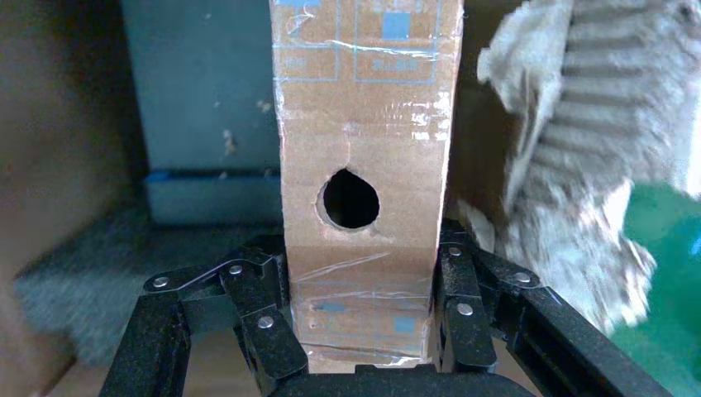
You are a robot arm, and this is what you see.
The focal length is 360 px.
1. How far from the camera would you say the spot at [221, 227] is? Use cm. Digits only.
32.1
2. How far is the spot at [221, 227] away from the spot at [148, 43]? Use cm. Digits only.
15.9
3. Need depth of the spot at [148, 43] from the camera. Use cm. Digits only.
28.4
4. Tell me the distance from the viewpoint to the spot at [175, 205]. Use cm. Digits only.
31.3
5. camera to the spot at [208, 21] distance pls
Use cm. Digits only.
27.5
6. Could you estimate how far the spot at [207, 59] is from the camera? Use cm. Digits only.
28.4
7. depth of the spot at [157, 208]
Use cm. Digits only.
31.3
